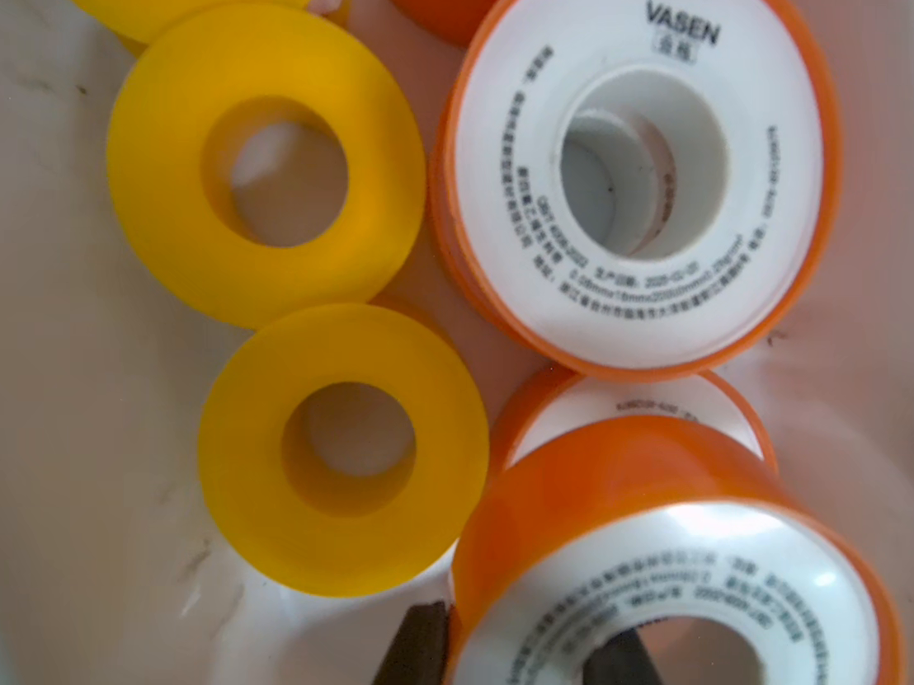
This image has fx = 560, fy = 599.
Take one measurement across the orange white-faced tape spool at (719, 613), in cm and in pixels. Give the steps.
Real span ≈ 6.6 cm
Opposite edges: (454, 613), (894, 613)
Apparent span = 894 - 454 = 440 px
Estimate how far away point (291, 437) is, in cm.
11.9
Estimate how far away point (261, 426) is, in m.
0.11
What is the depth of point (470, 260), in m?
0.10
